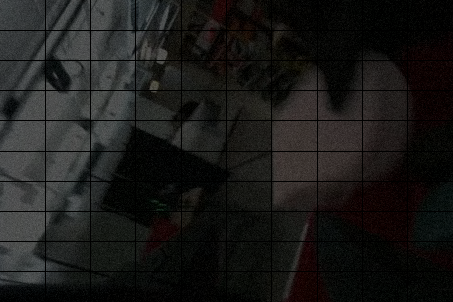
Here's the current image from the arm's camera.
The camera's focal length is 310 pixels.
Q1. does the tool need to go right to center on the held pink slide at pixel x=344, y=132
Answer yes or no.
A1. Yes

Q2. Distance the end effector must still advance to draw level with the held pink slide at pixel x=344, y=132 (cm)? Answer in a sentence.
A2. The fingertips would draw level with the held pink slide at pixel x=344, y=132 after a forward move of 7.5 centimeters.

